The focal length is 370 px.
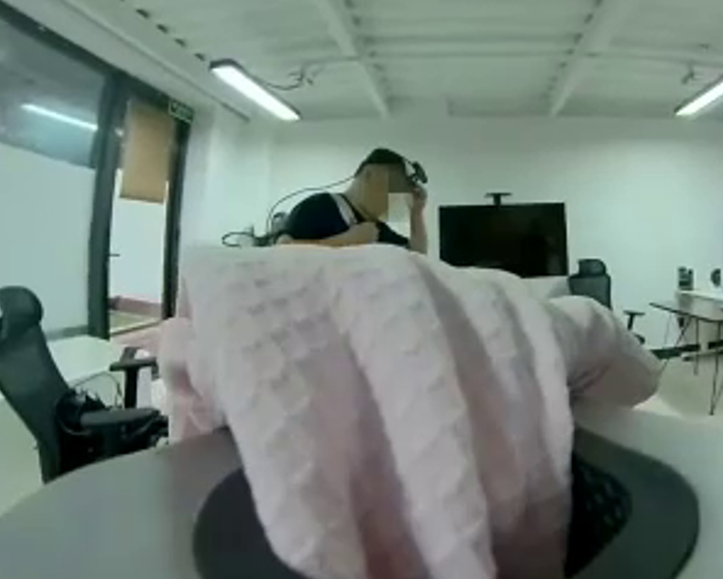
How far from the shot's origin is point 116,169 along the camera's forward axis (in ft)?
9.379

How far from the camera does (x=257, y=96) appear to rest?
109.65 inches

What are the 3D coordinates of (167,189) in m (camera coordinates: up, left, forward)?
(0.905, 1.963, 3.502)

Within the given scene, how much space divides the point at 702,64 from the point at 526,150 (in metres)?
2.064

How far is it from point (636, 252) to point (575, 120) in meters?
1.697

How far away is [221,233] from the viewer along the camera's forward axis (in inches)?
154.12

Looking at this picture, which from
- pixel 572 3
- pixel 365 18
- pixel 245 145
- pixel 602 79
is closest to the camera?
pixel 572 3

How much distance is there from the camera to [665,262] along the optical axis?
3.349 m

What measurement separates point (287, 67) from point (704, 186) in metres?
4.906

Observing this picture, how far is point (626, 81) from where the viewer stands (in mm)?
2679

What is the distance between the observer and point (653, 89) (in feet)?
8.948

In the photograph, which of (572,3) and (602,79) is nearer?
(572,3)

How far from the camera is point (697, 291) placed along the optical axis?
3.145 meters

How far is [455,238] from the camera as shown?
3.535m

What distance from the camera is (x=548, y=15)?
75.21 inches

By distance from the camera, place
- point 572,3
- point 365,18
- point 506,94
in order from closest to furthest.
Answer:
point 572,3
point 365,18
point 506,94

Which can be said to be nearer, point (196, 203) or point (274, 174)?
point (196, 203)

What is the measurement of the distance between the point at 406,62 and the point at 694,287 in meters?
4.116

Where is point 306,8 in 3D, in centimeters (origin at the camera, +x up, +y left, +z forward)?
(190.6, 47.0, 211.4)

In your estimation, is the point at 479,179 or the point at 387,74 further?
the point at 479,179

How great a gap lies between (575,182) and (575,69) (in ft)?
4.696

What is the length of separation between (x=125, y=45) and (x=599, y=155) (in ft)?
15.487

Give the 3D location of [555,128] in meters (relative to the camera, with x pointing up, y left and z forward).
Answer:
(1.758, -2.166, 3.474)
